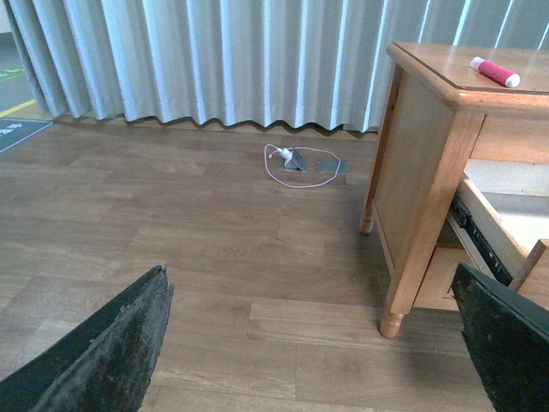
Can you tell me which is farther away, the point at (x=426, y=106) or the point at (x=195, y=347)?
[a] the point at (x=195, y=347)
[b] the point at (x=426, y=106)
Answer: a
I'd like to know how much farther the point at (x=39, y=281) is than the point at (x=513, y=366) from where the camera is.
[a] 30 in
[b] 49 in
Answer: a
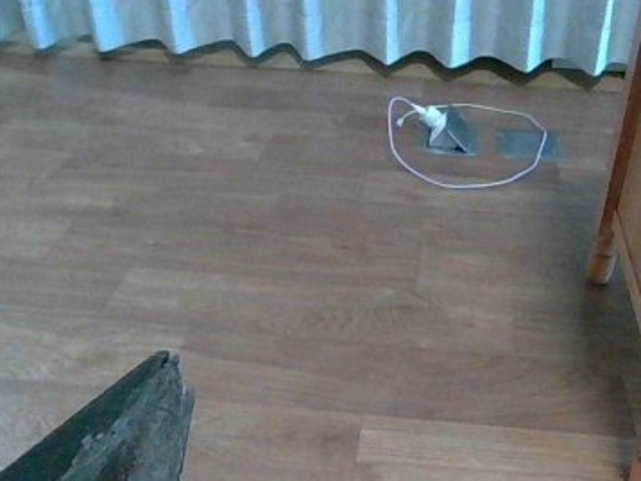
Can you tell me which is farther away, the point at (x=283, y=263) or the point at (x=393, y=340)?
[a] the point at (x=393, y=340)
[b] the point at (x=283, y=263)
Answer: b
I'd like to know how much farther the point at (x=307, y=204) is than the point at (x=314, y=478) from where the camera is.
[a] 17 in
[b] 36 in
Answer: a
